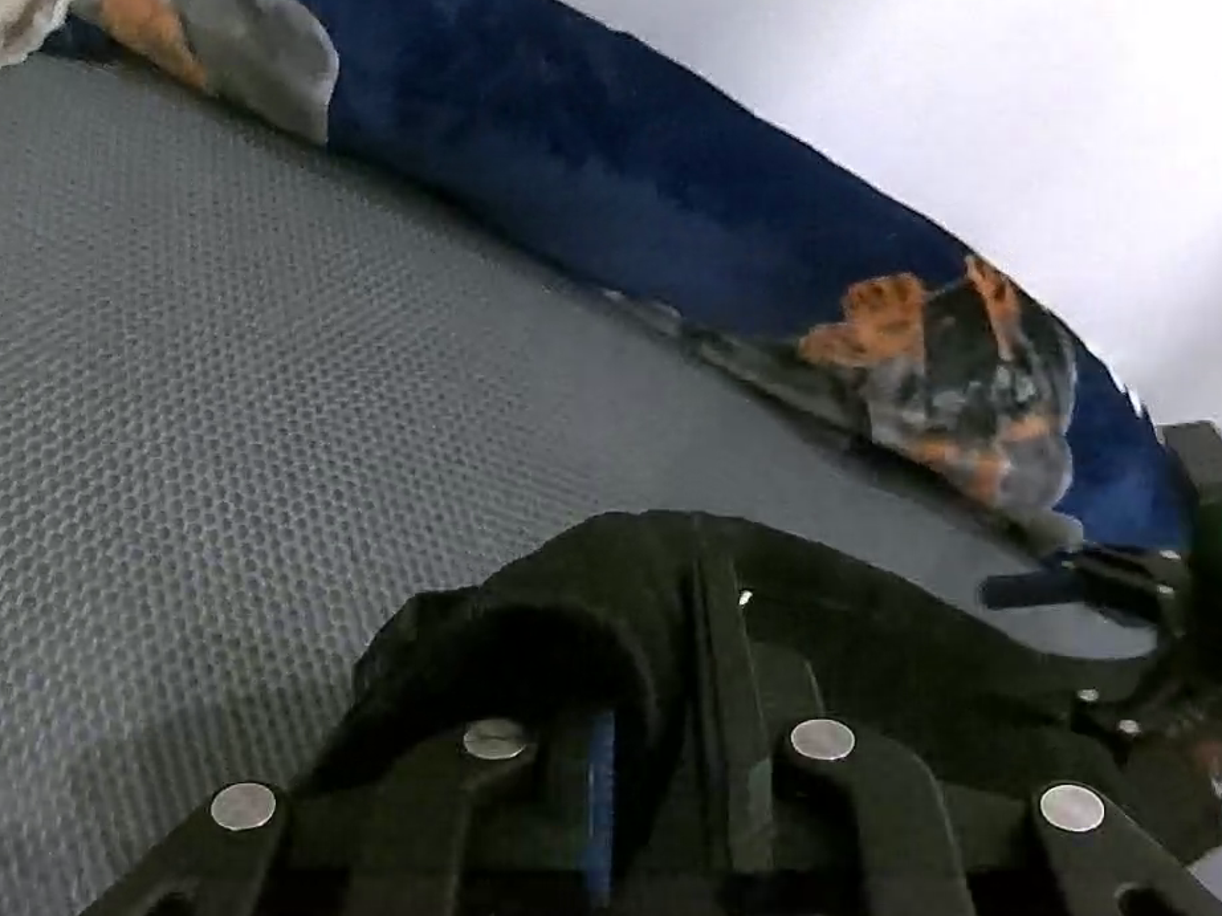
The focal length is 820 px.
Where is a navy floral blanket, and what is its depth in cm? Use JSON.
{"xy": [585, 147], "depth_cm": 34.1}
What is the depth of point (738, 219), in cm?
36.9
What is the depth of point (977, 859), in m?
0.060
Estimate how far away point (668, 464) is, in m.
0.367
